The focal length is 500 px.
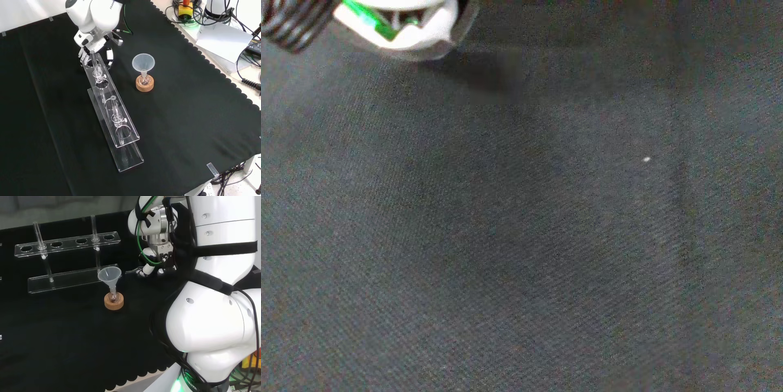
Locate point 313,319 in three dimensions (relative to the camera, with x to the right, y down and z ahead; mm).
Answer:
(-41, 24, 97)

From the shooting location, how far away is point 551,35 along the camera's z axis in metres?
0.13

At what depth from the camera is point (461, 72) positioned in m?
0.13

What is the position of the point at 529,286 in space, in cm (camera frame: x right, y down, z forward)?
(0.1, 1.8, 9.8)

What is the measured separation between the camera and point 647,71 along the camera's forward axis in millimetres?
124

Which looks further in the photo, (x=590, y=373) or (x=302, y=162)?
(x=302, y=162)

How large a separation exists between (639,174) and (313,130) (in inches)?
3.06

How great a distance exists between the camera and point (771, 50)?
124 mm

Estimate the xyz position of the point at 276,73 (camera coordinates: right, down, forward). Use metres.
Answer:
(-0.065, -0.032, 0.132)

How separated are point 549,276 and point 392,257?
1.28 inches

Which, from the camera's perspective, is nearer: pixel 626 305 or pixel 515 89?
pixel 626 305

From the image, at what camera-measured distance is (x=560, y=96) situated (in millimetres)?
122

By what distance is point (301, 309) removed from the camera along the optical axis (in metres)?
0.10

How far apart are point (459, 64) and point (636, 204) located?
59 mm

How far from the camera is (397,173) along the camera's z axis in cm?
11.3

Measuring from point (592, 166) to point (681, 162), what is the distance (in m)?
0.02

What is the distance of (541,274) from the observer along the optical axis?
0.325ft

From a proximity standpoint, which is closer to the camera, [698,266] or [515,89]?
[698,266]

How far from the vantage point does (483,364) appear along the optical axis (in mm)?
91

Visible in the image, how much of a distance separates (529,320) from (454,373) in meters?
0.02
